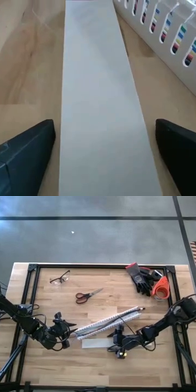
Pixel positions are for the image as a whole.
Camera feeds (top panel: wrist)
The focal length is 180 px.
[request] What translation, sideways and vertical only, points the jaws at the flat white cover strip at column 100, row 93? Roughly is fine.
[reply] Move 0 cm left and 2 cm up.
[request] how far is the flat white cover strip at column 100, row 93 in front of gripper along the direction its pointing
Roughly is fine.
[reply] Around 1 cm to go.
